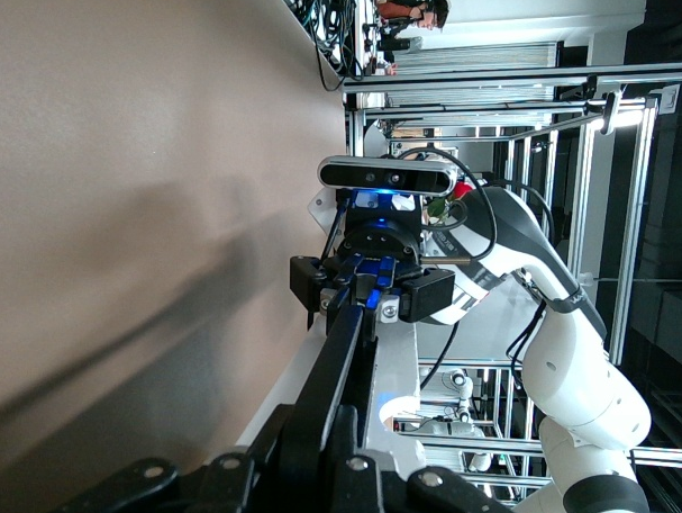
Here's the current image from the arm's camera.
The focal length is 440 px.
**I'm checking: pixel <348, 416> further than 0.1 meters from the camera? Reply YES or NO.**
YES

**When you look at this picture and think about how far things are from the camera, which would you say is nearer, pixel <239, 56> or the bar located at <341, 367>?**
The bar located at <341, 367>

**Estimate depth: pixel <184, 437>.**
About 37.2 centimeters

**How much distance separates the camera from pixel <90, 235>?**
About 26.0 centimeters

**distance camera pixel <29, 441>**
About 21.7 centimeters

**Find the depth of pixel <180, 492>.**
About 10.9 centimeters

